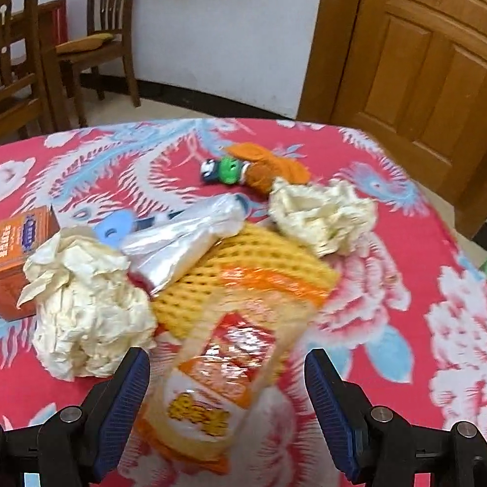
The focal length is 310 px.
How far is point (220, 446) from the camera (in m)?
0.114
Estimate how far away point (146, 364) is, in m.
0.109
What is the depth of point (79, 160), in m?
0.258
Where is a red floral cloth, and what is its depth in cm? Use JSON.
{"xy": [411, 325], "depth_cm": 17.8}
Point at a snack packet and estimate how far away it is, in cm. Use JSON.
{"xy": [257, 314], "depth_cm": 13.2}
